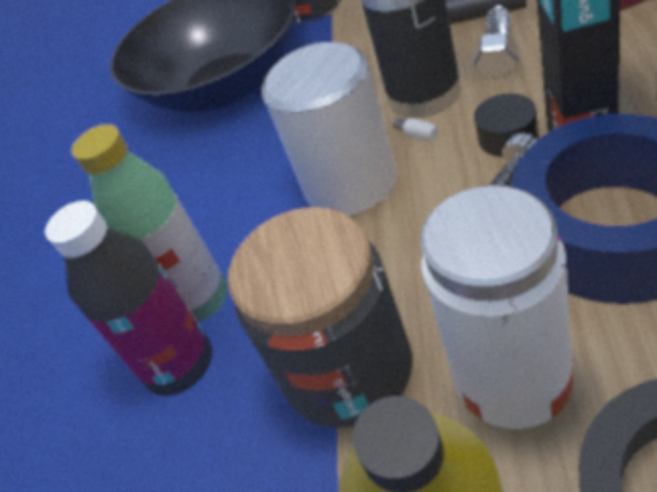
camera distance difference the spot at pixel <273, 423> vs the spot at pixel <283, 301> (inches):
3.4
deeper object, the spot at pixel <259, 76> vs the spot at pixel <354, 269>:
spot at pixel <259, 76>
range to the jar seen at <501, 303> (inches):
12.3
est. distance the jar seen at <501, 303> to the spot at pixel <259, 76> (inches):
15.2
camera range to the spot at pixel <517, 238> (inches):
12.2
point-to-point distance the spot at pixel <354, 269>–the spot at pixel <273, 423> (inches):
5.3
